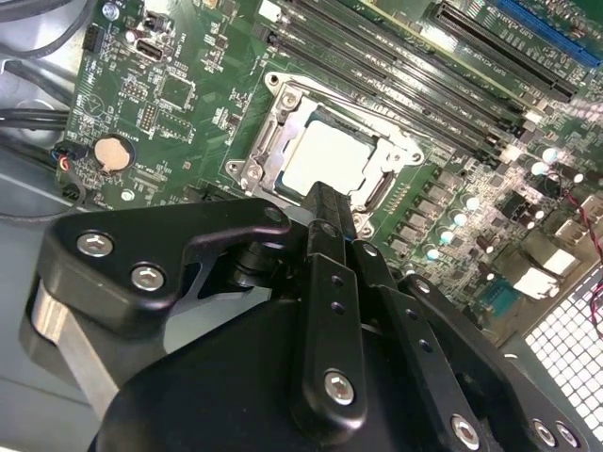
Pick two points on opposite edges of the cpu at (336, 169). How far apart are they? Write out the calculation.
Real span ≈ 4.5 cm
Edge pixels: (294, 149), (361, 181)
Apparent span = √((361 - 294)² + (181 - 149)²) = 74 px
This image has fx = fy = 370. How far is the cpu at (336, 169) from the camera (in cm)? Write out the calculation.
Depth = focal length × real span / apparent span = 370 × 4.5 / 74 = 22.5 cm
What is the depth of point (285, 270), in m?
0.113
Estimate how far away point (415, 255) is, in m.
0.256
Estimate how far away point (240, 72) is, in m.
0.204
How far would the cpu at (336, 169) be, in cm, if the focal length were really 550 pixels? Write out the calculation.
Depth = focal length × real span / apparent span = 550 × 4.5 / 74 = 33.4 cm
